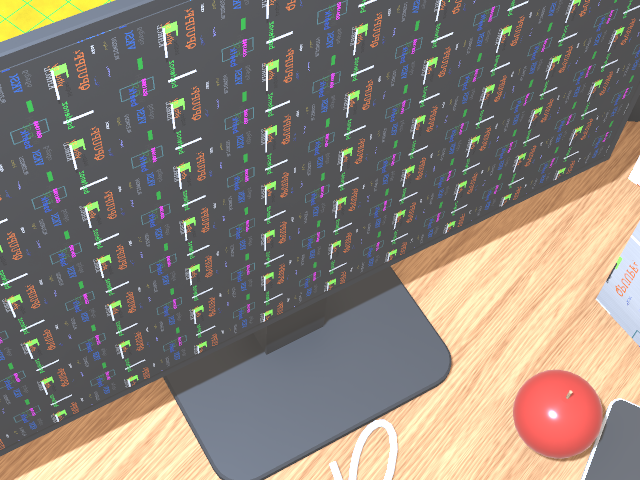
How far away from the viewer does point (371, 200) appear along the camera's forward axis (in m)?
0.737

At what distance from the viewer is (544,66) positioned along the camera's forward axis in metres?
0.718

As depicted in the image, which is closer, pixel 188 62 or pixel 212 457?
pixel 188 62

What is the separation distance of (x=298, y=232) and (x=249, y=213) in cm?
6.2

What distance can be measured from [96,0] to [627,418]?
1.442 m

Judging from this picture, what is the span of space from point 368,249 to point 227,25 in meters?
0.315

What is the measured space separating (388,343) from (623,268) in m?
0.204

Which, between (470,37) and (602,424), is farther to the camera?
(602,424)

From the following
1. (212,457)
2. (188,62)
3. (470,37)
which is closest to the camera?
(188,62)

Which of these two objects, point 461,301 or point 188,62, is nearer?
point 188,62

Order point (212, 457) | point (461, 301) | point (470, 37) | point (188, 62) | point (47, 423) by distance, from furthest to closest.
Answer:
point (461, 301) > point (212, 457) > point (47, 423) > point (470, 37) > point (188, 62)

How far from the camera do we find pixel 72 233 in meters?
0.581

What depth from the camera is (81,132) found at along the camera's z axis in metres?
0.519

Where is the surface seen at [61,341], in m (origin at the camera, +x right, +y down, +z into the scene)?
(-0.162, 0.064, 0.665)

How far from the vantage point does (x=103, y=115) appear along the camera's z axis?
518 millimetres

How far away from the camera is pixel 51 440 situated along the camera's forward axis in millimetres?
839

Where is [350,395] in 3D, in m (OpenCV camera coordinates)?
(0.025, 0.127, 0.862)

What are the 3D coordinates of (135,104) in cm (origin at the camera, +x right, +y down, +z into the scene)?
(-9.1, -6.7, 52.4)

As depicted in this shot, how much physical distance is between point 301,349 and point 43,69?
1.495 ft

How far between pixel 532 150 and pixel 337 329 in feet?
0.728

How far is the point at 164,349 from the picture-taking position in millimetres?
749

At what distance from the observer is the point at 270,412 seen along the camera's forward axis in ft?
2.791

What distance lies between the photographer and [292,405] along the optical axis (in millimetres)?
855
